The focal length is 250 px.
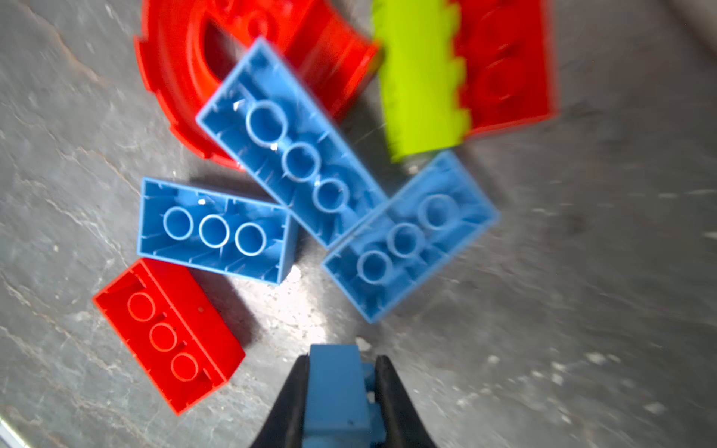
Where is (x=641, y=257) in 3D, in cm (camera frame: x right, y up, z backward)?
(13.6, -1.4, -11.4)

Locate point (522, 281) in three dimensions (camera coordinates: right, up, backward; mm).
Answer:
(86, -26, -120)

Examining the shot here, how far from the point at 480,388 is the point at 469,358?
0.64 inches

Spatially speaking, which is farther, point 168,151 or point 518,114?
point 168,151

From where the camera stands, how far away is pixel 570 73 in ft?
0.35

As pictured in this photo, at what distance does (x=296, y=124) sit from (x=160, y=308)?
100mm

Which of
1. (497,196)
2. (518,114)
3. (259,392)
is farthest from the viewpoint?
(259,392)

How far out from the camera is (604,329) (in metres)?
0.12

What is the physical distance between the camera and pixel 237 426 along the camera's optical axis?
14.2 cm

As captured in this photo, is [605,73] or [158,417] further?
[158,417]

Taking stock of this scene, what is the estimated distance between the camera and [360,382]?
0.08 m

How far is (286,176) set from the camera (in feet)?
0.33

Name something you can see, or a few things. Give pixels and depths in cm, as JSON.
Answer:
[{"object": "small blue brick", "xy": [336, 391], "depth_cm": 7.5}]

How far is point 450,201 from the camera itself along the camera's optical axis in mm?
98

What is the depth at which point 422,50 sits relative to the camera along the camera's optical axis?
8.3cm

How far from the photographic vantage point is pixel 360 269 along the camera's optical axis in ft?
0.34

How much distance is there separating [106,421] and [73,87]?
176 millimetres

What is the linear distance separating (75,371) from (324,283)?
157mm
